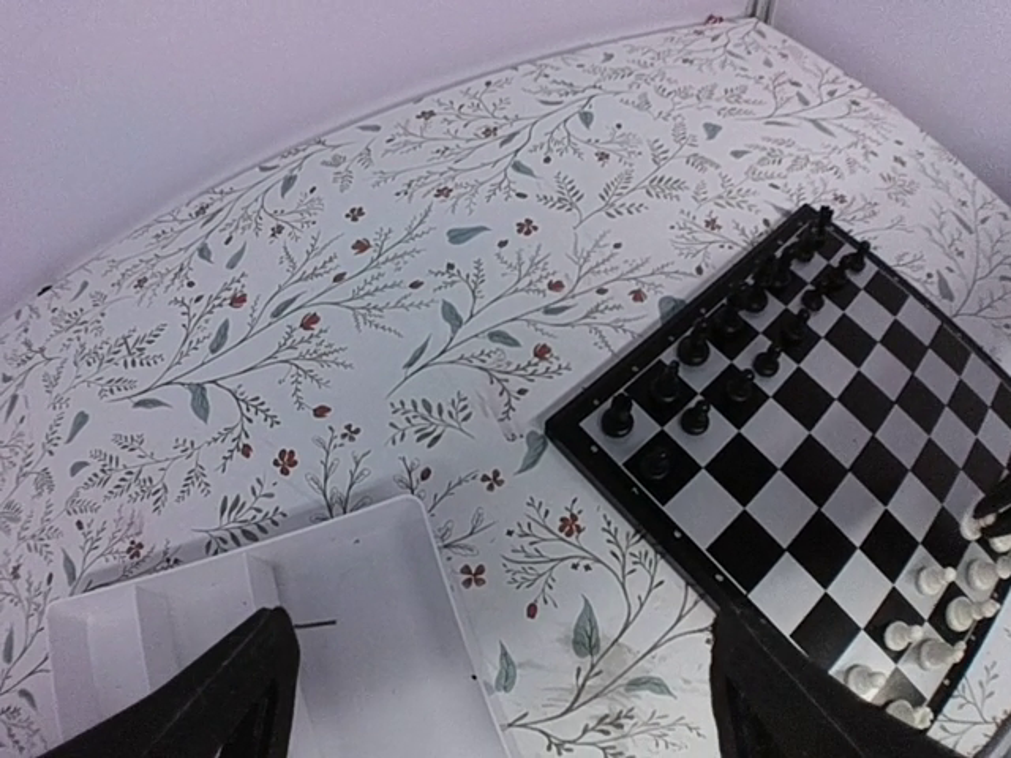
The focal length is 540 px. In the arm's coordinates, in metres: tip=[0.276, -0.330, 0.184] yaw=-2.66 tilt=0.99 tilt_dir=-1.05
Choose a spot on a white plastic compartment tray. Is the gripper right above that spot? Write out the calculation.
White plastic compartment tray: pixel (390, 687)
Where the gripper would land: (525, 656)
Error right in the image ~ -0.069 m
Error up in the image ~ -0.018 m
Image right, in the arm's axes = (cos(yaw), sin(yaw)) = (cos(-2.66), sin(-2.66)) = (-0.886, -0.463)
Image up, in the arm's axes = (-sin(yaw), cos(yaw)) = (0.463, -0.886)
Move = error right * image right + error up * image up = -0.069 * (-0.886, -0.463) + (-0.018) * (0.463, -0.886) = (0.053, 0.048) m
Goal = tip + move = (0.276, -0.330) + (0.053, 0.048) = (0.329, -0.282) m
Length of the move = sqrt(0.053**2 + 0.048**2) = 0.072 m
Lined up (within 0.02 m)? 0.072 >= 0.02, so no
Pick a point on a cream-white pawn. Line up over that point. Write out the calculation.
Cream-white pawn: pixel (861, 678)
Where the gripper would land: (525, 656)
Error right in the image ~ 0.168 m
Error up in the image ~ -0.034 m
Image right, in the arm's axes = (cos(yaw), sin(yaw)) = (cos(-2.66), sin(-2.66)) = (-0.886, -0.463)
Image up, in the arm's axes = (-sin(yaw), cos(yaw)) = (0.463, -0.886)
Move = error right * image right + error up * image up = 0.168 * (-0.886, -0.463) + (-0.034) * (0.463, -0.886) = (-0.165, -0.048) m
Goal = tip + move = (0.276, -0.330) + (-0.165, -0.048) = (0.111, -0.378) m
Length of the move = sqrt((-0.165)**2 + (-0.048)**2) = 0.172 m
Lined up before the move (within 0.02 m)? 0.172 >= 0.02, so no
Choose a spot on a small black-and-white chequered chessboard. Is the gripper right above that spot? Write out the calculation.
Small black-and-white chequered chessboard: pixel (823, 488)
Where the gripper would land: (525, 656)
Error right in the image ~ 0.166 m
Error up in the image ~ 0.072 m
Image right, in the arm's axes = (cos(yaw), sin(yaw)) = (cos(-2.66), sin(-2.66)) = (-0.886, -0.463)
Image up, in the arm's axes = (-sin(yaw), cos(yaw)) = (0.463, -0.886)
Move = error right * image right + error up * image up = 0.166 * (-0.886, -0.463) + 0.072 * (0.463, -0.886) = (-0.114, -0.141) m
Goal = tip + move = (0.276, -0.330) + (-0.114, -0.141) = (0.162, -0.471) m
Length of the move = sqrt((-0.114)**2 + (-0.141)**2) = 0.181 m
Lined up (within 0.02 m)? 0.181 >= 0.02, so no
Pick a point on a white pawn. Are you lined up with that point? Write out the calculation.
White pawn: pixel (901, 635)
Where the gripper would land: (525, 656)
Error right in the image ~ 0.197 m
Error up in the image ~ -0.017 m (as if seen from straight overhead; perspective puts the point's pixel above the landing spot)
Image right, in the arm's axes = (cos(yaw), sin(yaw)) = (cos(-2.66), sin(-2.66)) = (-0.886, -0.463)
Image up, in the arm's axes = (-sin(yaw), cos(yaw)) = (0.463, -0.886)
Move = error right * image right + error up * image up = 0.197 * (-0.886, -0.463) + (-0.017) * (0.463, -0.886) = (-0.182, -0.076) m
Goal = tip + move = (0.276, -0.330) + (-0.182, -0.076) = (0.094, -0.406) m
Length of the move = sqrt((-0.182)**2 + (-0.076)**2) = 0.197 m
Lined up (within 0.02 m)? 0.197 >= 0.02, so no
